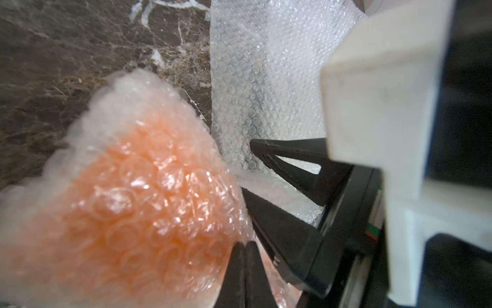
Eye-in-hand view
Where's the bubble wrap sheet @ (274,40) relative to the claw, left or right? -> right
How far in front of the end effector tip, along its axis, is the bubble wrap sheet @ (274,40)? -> about 201mm
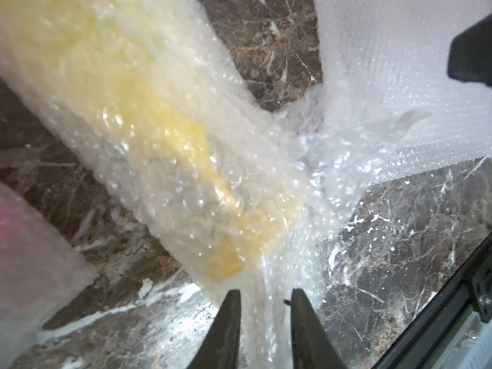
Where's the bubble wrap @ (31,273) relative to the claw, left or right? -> left
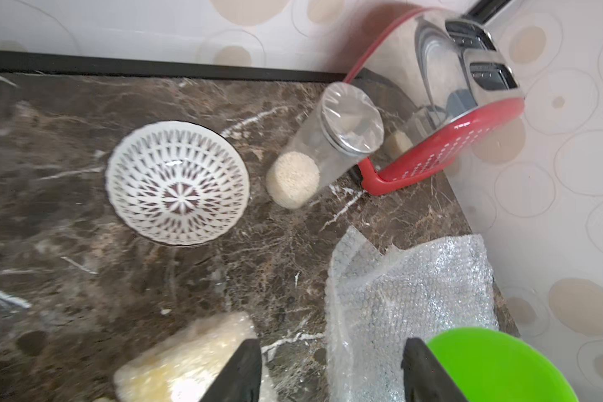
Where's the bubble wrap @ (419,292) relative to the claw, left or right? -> right
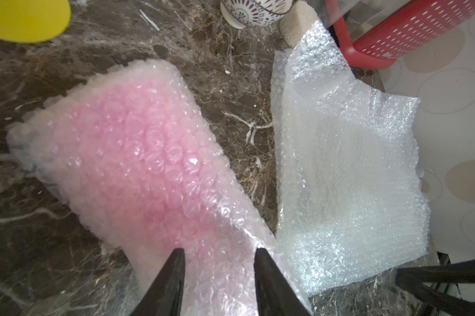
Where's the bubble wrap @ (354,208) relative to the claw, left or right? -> right
